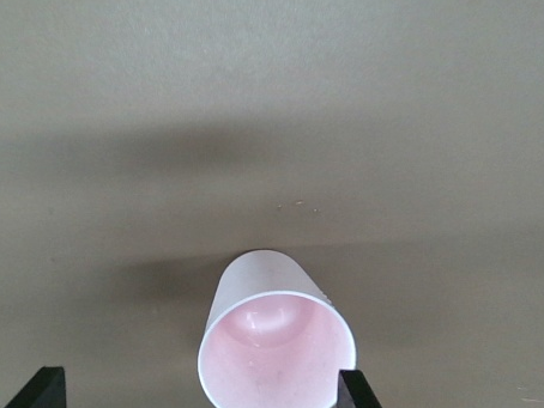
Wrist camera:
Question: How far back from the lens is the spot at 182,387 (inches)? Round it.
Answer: Around 12 inches

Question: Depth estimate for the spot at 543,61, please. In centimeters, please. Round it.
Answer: Around 28 centimeters

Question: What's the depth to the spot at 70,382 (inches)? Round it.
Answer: Around 12 inches

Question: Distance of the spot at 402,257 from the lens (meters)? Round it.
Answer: Around 0.30 meters

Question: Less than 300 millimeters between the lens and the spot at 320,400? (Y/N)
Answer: Y

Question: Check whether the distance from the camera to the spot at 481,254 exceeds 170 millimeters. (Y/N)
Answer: Y

